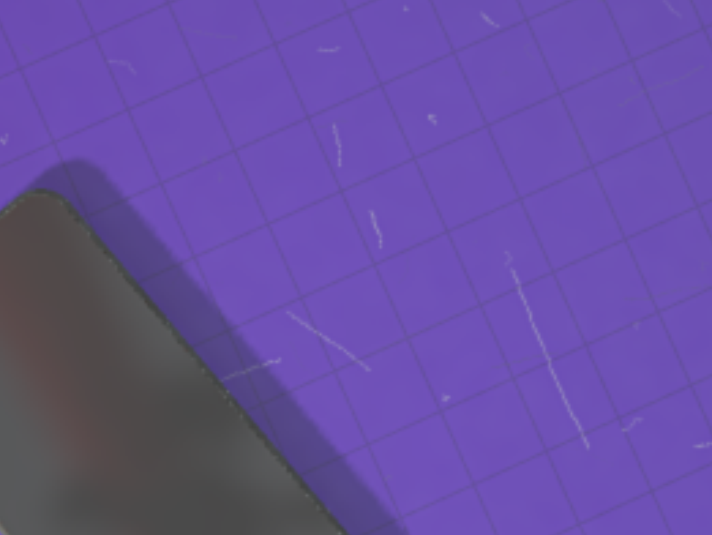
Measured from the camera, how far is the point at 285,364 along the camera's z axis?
41.0 centimetres

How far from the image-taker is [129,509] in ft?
1.293

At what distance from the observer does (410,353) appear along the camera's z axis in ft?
1.357

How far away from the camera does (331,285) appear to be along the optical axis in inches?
16.27

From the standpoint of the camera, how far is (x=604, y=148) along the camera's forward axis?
42.4cm

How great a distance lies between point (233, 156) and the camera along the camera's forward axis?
1.358ft

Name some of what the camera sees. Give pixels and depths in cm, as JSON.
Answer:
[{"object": "phone", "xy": [118, 468], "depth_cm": 39.5}]

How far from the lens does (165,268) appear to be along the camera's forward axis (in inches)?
16.11

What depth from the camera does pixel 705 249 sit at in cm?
42.4
